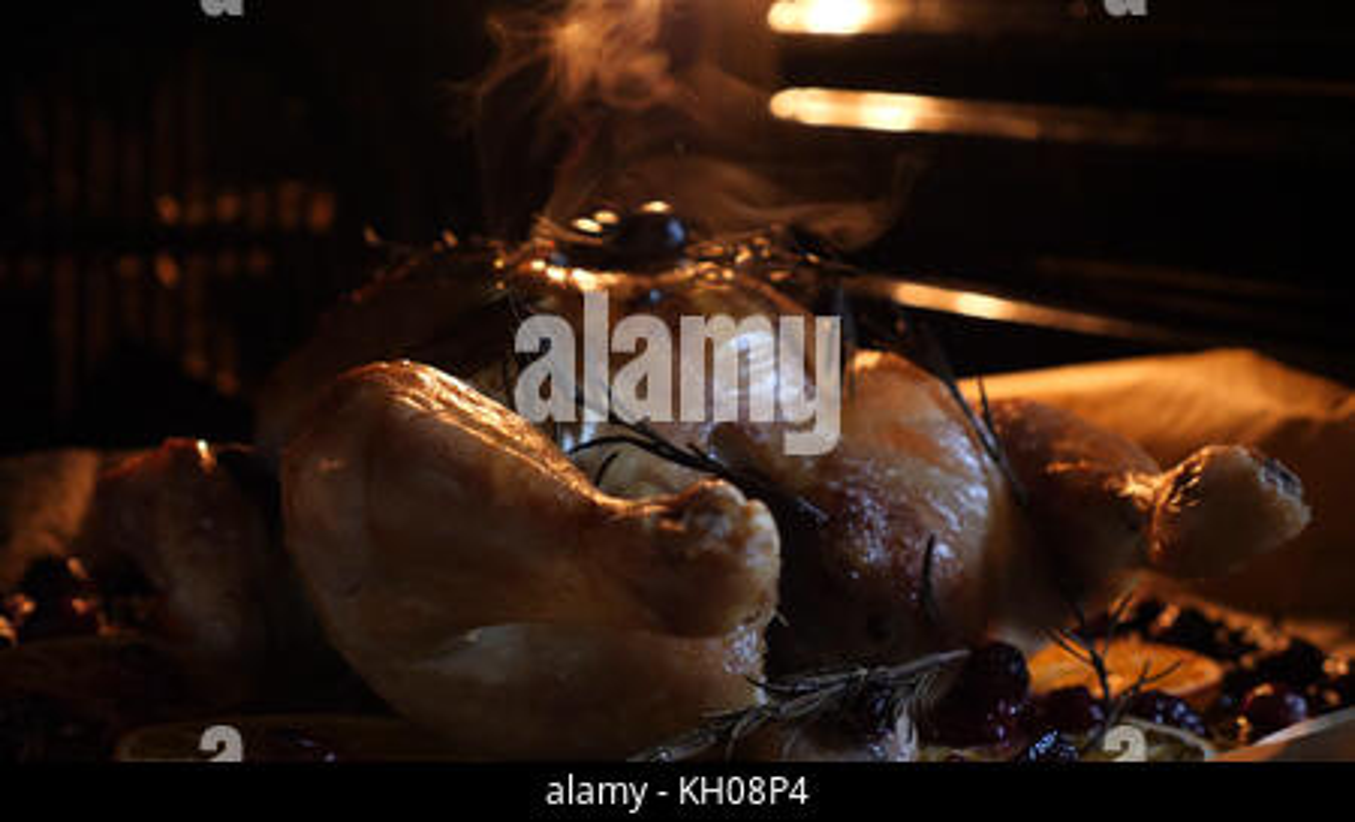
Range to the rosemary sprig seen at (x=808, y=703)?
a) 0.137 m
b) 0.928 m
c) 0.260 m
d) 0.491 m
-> d) 0.491 m
